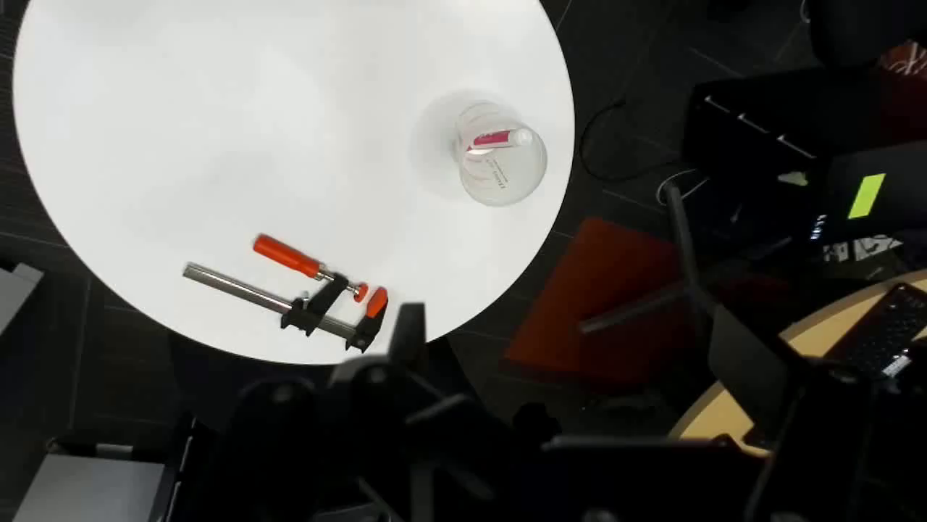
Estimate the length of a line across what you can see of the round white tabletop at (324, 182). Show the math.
Physical size ≈ 60.4 cm
Edge pixels: (32, 182), (567, 182)
Apparent size = 567 - 32 = 535 px
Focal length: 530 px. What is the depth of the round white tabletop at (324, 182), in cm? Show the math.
Distance from the camera = focal length · physical size / apparent size = 530 · 60.4 / 535 = 59.8 cm
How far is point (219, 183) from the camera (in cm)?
60.5
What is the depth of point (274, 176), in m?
0.61
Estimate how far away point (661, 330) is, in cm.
200.8
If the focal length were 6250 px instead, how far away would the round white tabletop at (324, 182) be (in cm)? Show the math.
Distance from the camera = focal length · physical size / apparent size = 6250 · 60.4 / 535 = 705.6 cm
